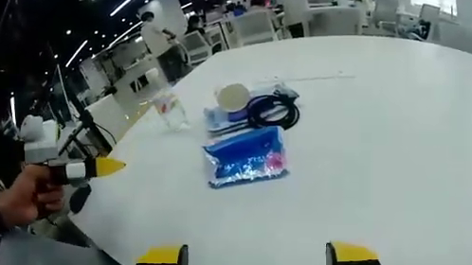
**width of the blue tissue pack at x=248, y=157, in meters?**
0.080 m

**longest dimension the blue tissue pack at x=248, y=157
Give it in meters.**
0.126 m

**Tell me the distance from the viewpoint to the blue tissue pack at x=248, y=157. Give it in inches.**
12.9 in

